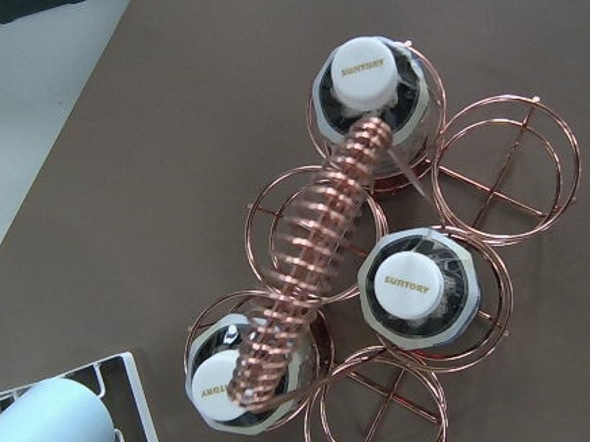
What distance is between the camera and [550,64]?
0.48 m

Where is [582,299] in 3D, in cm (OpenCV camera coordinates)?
(21.4, 5.9, 45.5)

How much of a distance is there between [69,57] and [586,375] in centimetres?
58.3

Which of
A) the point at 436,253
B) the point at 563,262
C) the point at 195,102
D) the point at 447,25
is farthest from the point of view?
the point at 195,102

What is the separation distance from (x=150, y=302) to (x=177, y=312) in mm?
25

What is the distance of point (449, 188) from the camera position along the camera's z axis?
1.594 feet

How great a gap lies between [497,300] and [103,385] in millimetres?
324

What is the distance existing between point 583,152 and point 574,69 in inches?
2.54

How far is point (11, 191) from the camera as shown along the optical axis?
0.69 metres

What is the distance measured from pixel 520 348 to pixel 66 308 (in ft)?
1.23

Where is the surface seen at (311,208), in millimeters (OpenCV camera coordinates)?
(5, -3, 181)

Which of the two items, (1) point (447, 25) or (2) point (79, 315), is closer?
(1) point (447, 25)

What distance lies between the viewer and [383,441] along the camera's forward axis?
480 mm

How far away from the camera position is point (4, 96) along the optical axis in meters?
0.70

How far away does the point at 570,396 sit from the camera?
0.45 m

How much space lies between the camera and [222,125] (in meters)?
0.53

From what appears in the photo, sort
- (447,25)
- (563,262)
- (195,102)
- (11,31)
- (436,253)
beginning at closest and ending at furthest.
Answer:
(436,253) → (563,262) → (447,25) → (195,102) → (11,31)

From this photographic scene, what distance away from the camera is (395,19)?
507mm

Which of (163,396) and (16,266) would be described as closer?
(163,396)

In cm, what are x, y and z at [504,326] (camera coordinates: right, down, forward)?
(15.7, 8.0, 46.3)

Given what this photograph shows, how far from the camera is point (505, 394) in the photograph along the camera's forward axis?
462 mm

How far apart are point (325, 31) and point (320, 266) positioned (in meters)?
0.38

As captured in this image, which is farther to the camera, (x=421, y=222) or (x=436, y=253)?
(x=421, y=222)
